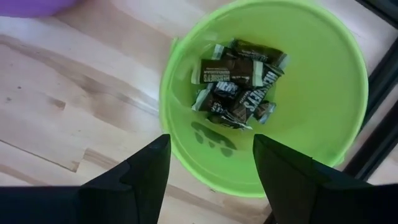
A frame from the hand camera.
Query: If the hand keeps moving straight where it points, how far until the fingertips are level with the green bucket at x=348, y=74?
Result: Around 52mm forward.
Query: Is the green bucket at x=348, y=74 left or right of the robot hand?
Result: Hmm, right.
